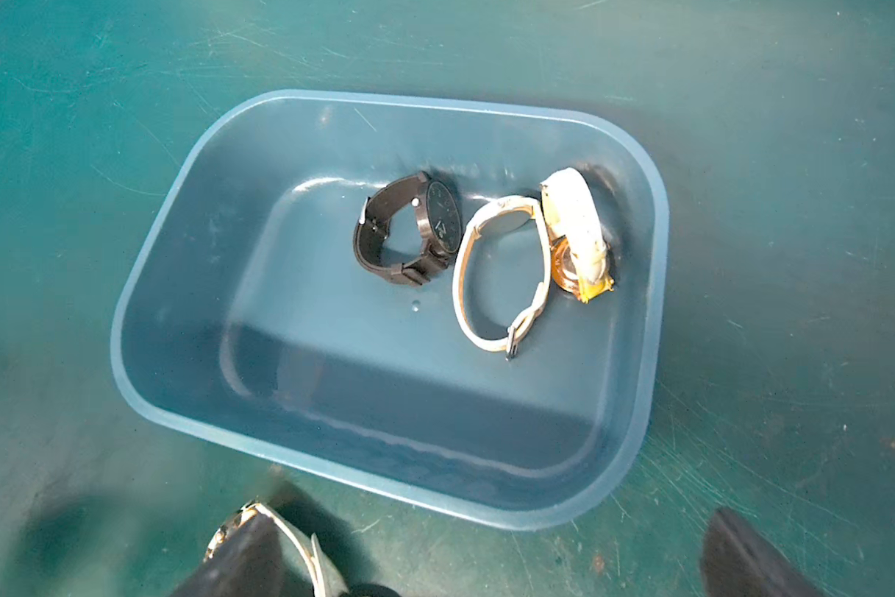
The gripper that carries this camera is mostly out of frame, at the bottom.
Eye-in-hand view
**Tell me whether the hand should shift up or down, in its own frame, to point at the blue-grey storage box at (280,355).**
To aim directly at the blue-grey storage box at (280,355), the end effector must shift, in its own frame, down.

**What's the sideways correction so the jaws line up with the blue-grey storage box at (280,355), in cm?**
Taken left-right from the claw, the blue-grey storage box at (280,355) is located 11.3 cm left.

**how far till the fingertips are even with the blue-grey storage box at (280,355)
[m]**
Depth-wise, along the approach, the blue-grey storage box at (280,355) lies in front of the fingers by 0.169 m.

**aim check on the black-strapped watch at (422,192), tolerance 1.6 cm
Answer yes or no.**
No

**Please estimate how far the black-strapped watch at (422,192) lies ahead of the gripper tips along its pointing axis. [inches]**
In the pointing direction, the distance still to close between the jaws and the black-strapped watch at (422,192) is 7.3 in.

